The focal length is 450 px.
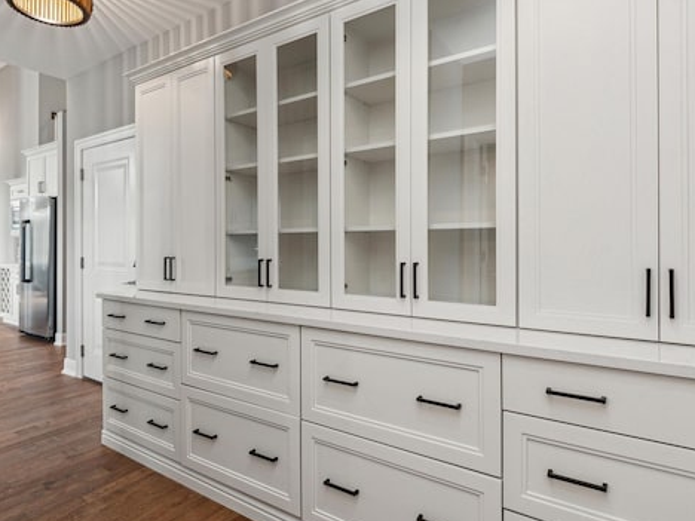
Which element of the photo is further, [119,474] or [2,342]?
[2,342]

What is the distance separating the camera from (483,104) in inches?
65.4

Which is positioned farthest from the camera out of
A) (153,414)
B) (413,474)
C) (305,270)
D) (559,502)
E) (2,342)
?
(2,342)

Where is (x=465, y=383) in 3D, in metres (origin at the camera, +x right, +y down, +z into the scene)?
(0.39, 0.41, 1.53)

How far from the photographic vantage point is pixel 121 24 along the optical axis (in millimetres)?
3130

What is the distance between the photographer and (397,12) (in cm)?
179

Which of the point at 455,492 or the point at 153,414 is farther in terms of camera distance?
the point at 153,414

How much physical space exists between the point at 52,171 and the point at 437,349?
613 cm

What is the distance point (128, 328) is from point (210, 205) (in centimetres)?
92

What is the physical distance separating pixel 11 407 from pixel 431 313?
11.1ft

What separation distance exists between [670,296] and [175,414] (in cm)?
226

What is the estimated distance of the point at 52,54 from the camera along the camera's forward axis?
3555mm

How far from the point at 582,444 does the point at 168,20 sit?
11.5 feet

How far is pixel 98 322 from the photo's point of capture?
12.8 ft

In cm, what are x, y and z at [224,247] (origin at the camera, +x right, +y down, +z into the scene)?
(-66, -8, 238)

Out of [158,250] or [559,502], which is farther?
[158,250]

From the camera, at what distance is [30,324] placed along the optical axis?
563cm

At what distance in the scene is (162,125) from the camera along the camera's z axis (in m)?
2.61

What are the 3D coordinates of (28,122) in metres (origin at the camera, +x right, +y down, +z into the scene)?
(-5.95, -2.58, 8.00)

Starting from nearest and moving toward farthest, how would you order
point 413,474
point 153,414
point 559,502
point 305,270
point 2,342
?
point 559,502 → point 413,474 → point 305,270 → point 153,414 → point 2,342

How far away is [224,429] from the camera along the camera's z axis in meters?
2.19

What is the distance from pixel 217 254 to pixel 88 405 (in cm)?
201

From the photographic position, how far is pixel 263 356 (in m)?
2.03
